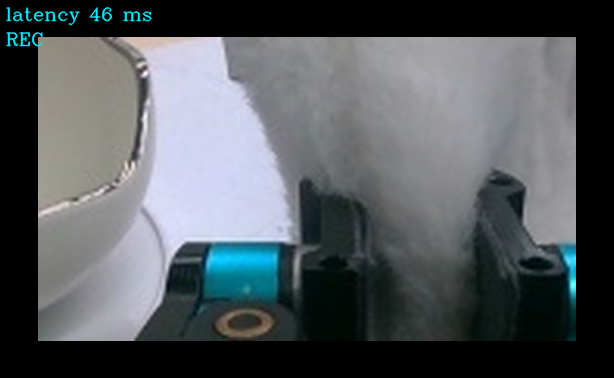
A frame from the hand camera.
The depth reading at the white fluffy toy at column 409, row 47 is 10 cm.
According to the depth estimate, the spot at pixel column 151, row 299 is 25 cm from the camera.
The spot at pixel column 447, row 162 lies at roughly 10 cm from the camera.
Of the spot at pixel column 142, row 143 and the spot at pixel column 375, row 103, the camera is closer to the spot at pixel column 375, row 103.
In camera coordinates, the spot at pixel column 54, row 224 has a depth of 18 cm.
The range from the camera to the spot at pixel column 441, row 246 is 10 cm.
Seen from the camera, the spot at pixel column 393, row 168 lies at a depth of 10 cm.
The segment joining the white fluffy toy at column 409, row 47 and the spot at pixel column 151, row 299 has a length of 18 cm.
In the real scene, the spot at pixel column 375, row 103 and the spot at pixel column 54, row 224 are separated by 12 cm, point to point.
